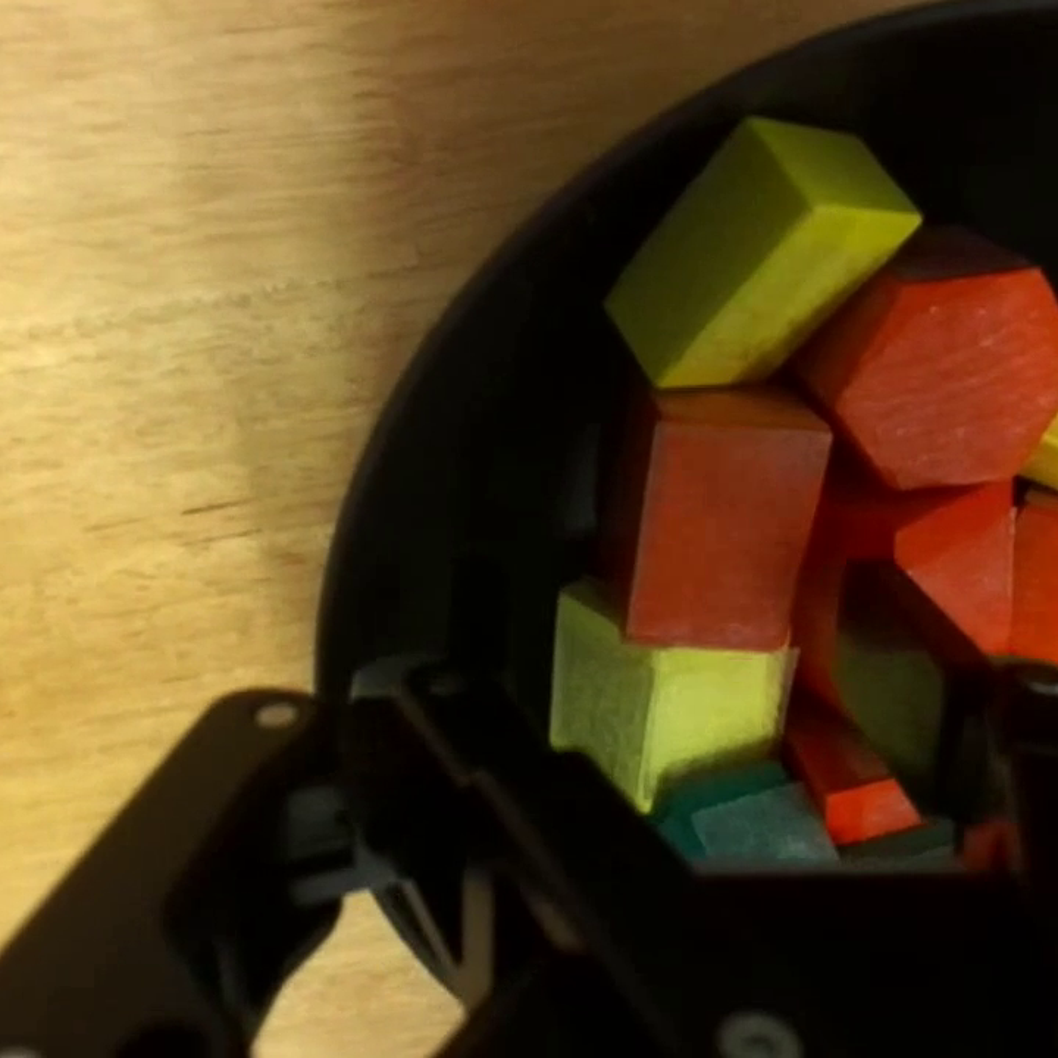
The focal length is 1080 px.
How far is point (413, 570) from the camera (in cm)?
16.5
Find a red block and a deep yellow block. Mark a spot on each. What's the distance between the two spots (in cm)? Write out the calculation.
Red block: at (941, 365), depth ≈ 16.1 cm
Deep yellow block: at (666, 710), depth ≈ 17.9 cm
Offset in the image plane ≈ 6.7 cm
Depth offset = 17.9 - 16.1 = 1.8 cm
Total distance = sqrt(offset in the image plane^2 + depth offset^2) = sqrt(6.7^2 + 1.8^2) = 6.9 cm
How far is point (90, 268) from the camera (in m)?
0.181
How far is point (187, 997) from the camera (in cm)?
8.1
